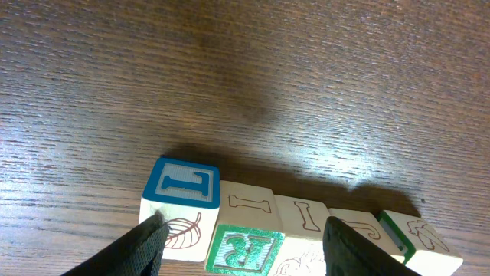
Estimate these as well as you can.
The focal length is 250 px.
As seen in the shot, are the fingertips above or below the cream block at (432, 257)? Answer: In the shot, the fingertips are above the cream block at (432, 257).
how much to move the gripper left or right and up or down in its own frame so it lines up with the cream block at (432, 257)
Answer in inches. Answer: The in-plane displacement from the gripper axis to the cream block at (432, 257) amounts to 3.7 inches right and 1.4 inches down.
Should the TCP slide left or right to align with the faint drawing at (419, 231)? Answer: The faint drawing at (419, 231) lies to the gripper's right.
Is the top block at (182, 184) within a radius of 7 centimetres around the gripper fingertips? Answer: yes
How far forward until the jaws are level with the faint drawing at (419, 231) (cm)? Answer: Along the gripper's pointing direction, the faint drawing at (419, 231) lies ahead of the fingertips by 3.0 centimetres.
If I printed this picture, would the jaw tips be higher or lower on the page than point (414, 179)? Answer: The jaw tips are lower in the picture.
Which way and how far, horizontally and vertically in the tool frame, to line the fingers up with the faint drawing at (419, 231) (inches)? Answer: The in-plane displacement from the gripper axis to the faint drawing at (419, 231) amounts to 3.8 inches right and 1.2 inches down.
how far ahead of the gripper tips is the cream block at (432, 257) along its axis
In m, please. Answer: Ignoring sideways offset, the cream block at (432, 257) is ahead of the fingertips along the gripper's pointing direction by 0.016 metres.
